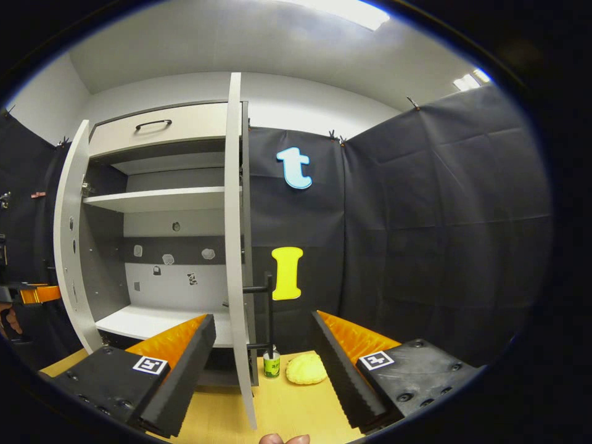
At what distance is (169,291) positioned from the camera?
654 millimetres

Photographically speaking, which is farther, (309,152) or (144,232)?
(309,152)

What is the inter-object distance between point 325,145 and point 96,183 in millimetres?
1337

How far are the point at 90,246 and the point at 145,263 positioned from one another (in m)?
0.29

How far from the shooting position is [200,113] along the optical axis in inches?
18.20

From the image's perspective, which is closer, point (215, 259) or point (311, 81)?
point (215, 259)

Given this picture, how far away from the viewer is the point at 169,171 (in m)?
0.68

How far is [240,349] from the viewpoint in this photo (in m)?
0.19

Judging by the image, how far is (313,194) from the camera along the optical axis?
3.843 feet

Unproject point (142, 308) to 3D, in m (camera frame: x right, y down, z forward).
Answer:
(-0.614, 0.414, 0.554)

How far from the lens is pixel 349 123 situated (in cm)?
148.1

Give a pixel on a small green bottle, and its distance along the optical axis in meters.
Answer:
[271,364], 0.577 meters

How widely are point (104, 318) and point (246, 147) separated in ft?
2.65

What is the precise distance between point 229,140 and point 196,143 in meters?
0.36

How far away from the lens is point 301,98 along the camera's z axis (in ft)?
4.50

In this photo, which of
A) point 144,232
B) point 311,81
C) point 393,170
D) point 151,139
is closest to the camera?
point 151,139

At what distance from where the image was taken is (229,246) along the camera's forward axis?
0.20 m

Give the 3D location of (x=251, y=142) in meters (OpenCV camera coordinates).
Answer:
(-0.244, -0.545, 1.073)

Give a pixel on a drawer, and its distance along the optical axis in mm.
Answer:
(158,129), 411 mm
